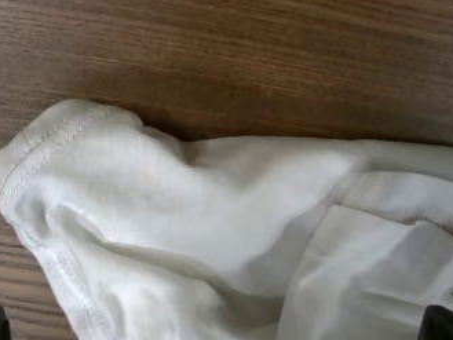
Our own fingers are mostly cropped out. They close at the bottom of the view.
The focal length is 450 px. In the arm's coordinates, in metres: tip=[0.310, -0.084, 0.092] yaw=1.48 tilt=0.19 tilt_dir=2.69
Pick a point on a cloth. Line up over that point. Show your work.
Cloth: pixel (249, 256)
Going straight down, the gripper lands at: (201, 194)
Error right in the picture ≈ 0.020 m
Error up in the picture ≈ -0.029 m
Picture right, in the arm's axes = (cos(yaw), sin(yaw)) = (cos(1.48), sin(1.48)) = (0.091, 0.996)
Picture up, in the arm's axes = (-sin(yaw), cos(yaw)) = (-0.996, 0.091)
Move = error right × picture right + error up × picture up = 0.020 × (0.091, 0.996) + (-0.029) × (-0.996, 0.091) = (0.031, 0.017) m
Goal = tip + move = (0.310, -0.084) + (0.031, 0.017) = (0.341, -0.067) m
Distance to move = √(0.031² + 0.017²) = 0.035 m
Lined up already (within 0.02 m)? 0.035 ≥ 0.02, so no
